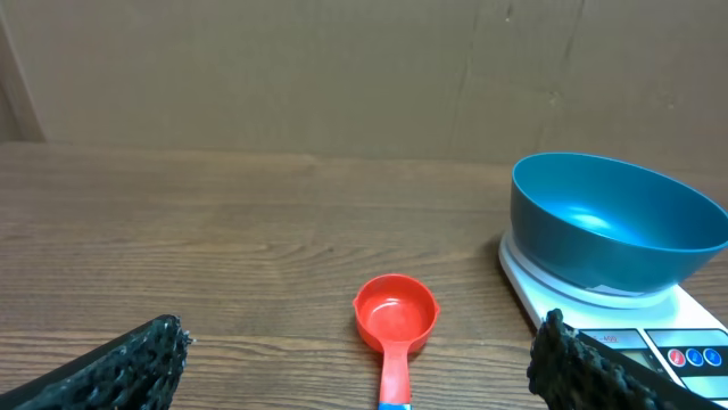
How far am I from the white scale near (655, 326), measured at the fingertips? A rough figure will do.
Distance is 32 centimeters.

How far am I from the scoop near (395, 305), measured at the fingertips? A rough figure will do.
Distance is 22 centimeters.

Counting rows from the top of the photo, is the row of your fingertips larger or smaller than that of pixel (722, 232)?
The row number is larger for the fingertips.

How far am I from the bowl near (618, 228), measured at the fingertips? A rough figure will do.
Distance is 38 centimeters.

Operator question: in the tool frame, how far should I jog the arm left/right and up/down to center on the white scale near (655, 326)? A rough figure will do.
Move the gripper 24 centimeters to the right and 15 centimeters down.

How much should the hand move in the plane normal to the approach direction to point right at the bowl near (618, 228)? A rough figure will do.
Aligning the claw with the bowl near (618, 228) in gripper coordinates takes 26 centimeters to the right and 11 centimeters down.

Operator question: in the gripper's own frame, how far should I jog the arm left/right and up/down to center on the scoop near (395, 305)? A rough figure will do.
To line the gripper up with the scoop near (395, 305) in its own frame, it should move 3 centimeters to the right and 14 centimeters down.

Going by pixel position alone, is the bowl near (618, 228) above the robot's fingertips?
Yes.

